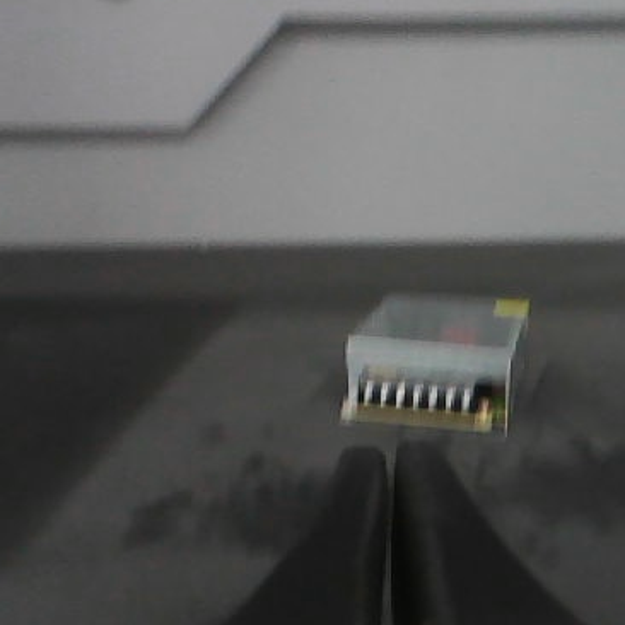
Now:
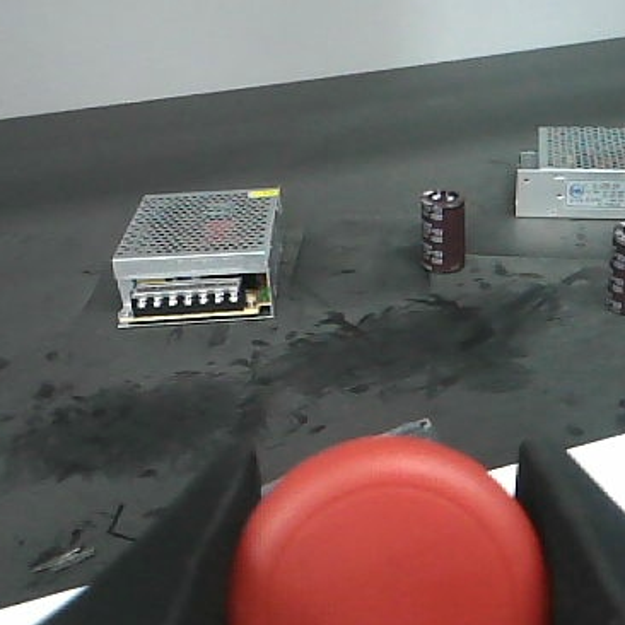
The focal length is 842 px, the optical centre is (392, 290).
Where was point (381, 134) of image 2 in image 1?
out of view
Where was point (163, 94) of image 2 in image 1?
[419, 235]
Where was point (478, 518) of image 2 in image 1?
moved
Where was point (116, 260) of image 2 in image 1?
[351, 339]
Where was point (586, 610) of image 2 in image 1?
on the gripper
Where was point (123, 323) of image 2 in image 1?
[345, 420]
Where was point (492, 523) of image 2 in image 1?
moved
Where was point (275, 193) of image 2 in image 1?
[523, 310]
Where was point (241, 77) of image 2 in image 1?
[498, 228]
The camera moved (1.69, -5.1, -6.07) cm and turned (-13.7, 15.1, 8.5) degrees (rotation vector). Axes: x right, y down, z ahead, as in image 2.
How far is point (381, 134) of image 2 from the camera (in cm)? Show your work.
Match in image 1: out of view, so can't triangulate
Estimated depth: about 83.3 cm
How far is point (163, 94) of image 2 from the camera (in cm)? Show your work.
Match in image 1: (419, 235)
Lens distortion: small
With the camera's turn undone = (419, 235) rotated by (13.7, -15.1, -8.5) degrees = (164, 34)
Disparity in y = 34 - 94 = -60 px
Pixels from centre = 34 - 290 = -256 px
Depth = (focal length * move down - pixels from centre * move ahead) / disparity = (842 * (-5.1) - (-256) * (-6.07)) / (-60) = (-4294.2 - 1553.92) / (-60) = -5848.12 / (-60) = 97.5 cm
